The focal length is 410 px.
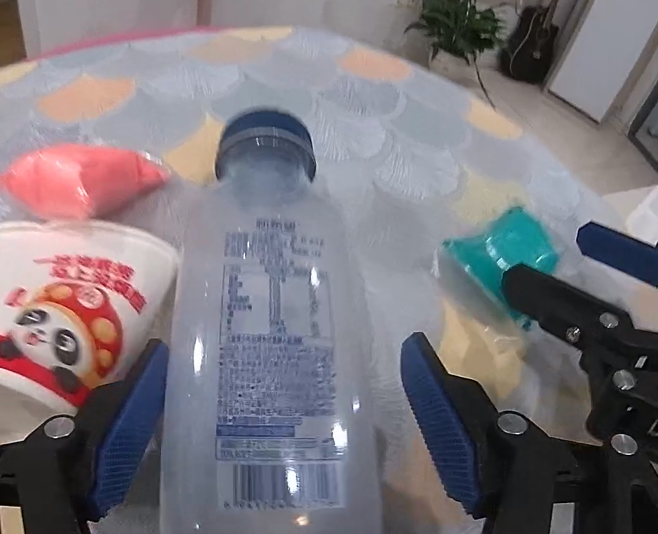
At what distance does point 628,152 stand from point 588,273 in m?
2.961

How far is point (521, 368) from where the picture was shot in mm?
168

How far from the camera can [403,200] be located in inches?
8.02

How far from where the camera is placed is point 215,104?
0.687 feet

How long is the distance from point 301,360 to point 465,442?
0.042 m

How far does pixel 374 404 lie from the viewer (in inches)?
5.65

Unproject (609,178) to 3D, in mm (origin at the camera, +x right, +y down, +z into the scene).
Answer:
(1608, -461, 1915)

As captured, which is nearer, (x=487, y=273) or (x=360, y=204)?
(x=487, y=273)

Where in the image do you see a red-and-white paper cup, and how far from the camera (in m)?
(49, 326), 0.088 m

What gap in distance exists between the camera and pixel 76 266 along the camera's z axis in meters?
0.109

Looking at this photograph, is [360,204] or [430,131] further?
[430,131]

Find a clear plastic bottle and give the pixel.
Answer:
(274, 353)

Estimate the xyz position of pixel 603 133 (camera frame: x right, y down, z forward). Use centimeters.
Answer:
(192.1, -87.0, 228.4)

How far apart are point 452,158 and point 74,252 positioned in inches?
8.15

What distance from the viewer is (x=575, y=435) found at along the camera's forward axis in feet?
0.505

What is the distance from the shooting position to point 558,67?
2170 mm

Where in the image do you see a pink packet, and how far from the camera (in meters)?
(82, 188), 0.116 meters

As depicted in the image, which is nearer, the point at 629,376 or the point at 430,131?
the point at 629,376

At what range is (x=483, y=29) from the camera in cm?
163.9

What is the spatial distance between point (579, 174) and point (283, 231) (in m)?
2.193
